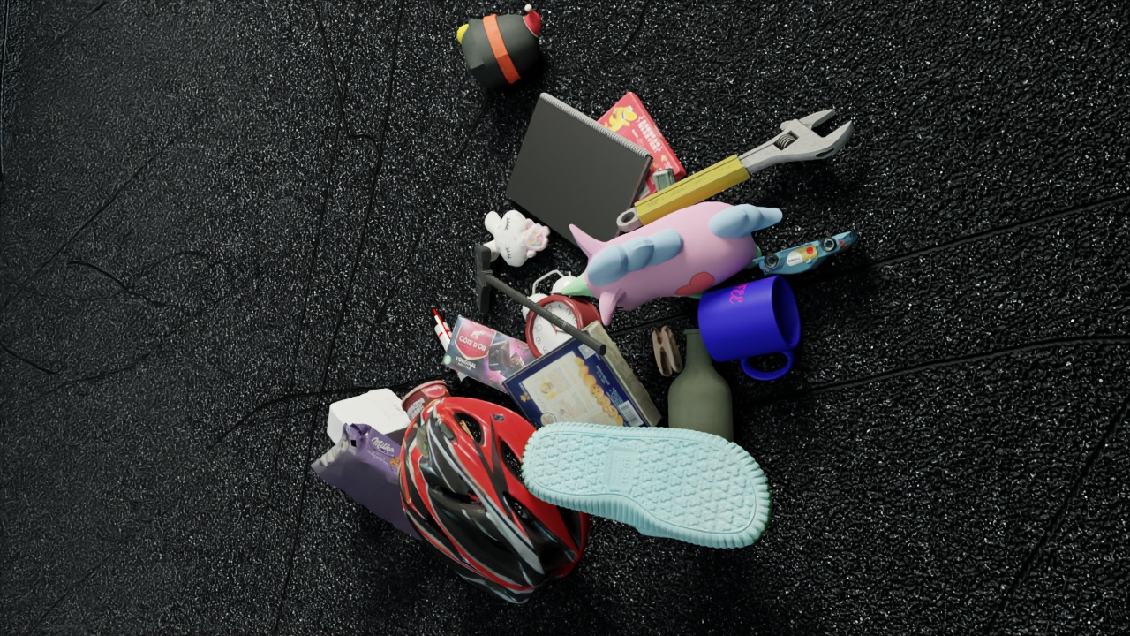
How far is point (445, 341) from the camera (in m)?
1.162
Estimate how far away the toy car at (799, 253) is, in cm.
85.3
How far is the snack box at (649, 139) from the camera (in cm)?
101.2
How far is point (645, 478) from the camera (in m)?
0.829
